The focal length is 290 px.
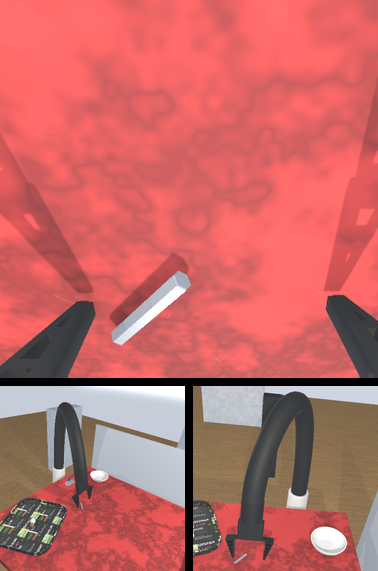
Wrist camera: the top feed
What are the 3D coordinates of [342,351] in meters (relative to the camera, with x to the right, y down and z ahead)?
(0.078, 0.083, 0.146)

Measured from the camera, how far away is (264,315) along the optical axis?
0.131 meters

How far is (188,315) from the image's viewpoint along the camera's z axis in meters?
0.133

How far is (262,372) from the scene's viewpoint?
0.161 meters

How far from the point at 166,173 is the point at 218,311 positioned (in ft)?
0.244

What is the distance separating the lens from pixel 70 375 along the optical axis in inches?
6.71

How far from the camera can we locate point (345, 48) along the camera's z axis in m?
0.069

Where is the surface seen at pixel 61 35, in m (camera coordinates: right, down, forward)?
(-0.030, -0.036, 0.071)

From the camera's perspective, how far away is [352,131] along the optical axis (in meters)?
0.080

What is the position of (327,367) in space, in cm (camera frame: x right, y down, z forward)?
(7.5, 9.6, 15.5)

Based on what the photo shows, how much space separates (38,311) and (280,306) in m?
0.108

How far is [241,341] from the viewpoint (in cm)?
14.3

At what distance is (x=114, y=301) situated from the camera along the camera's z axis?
0.129 metres

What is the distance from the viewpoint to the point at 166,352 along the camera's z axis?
15.2cm
